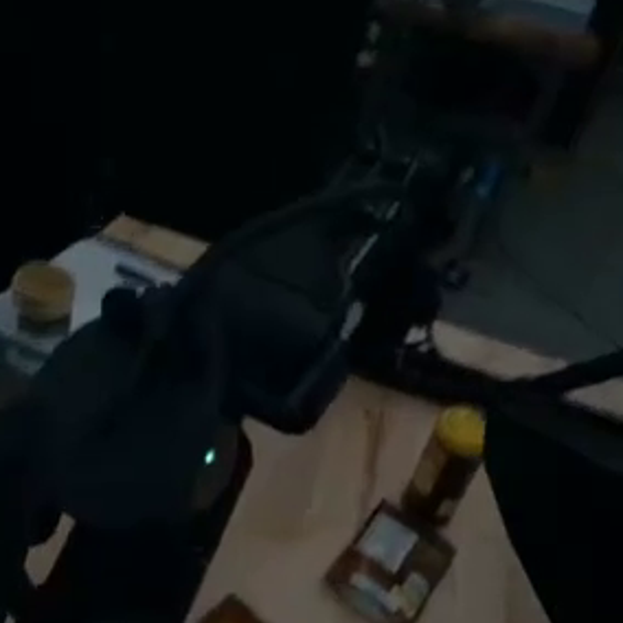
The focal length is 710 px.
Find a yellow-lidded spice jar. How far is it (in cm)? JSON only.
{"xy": [452, 457], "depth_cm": 60.5}
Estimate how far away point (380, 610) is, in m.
0.561
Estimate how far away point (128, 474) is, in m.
0.212
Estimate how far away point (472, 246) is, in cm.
308.8
